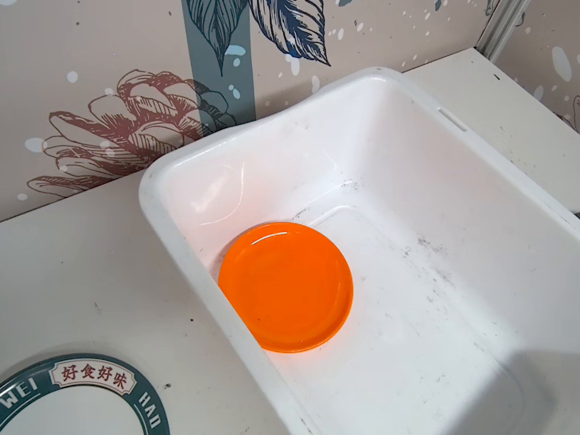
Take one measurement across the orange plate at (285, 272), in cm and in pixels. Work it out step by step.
Actual span ≈ 15.1 cm
Edges: (250, 229), (329, 338)
Span in the image = sqrt((329 - 250)^2 + (338 - 229)^2) = 135 px
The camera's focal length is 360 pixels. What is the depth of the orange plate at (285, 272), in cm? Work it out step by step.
Depth = focal length * actual span / span in the image = 360 * 15.1 / 135 = 40.3 cm
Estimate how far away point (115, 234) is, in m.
0.422
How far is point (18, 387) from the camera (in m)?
0.322
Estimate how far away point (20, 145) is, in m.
0.383
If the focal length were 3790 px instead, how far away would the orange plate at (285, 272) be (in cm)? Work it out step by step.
Depth = focal length * actual span / span in the image = 3790 * 15.1 / 135 = 423.9 cm
